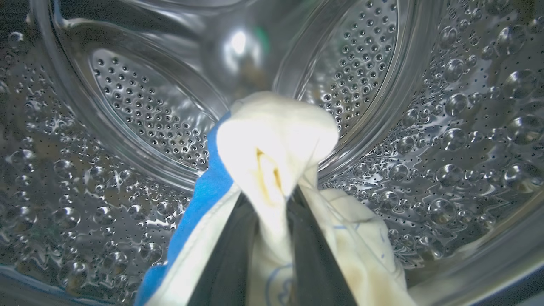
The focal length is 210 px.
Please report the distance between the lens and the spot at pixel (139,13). Roughly 25 centimetres
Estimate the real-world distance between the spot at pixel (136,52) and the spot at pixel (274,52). Roughly 20 centimetres
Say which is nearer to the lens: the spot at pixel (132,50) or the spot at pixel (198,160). The spot at pixel (132,50)
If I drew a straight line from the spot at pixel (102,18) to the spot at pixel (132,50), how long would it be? Roughly 5 centimetres
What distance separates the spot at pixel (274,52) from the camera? Roughly 30 centimetres
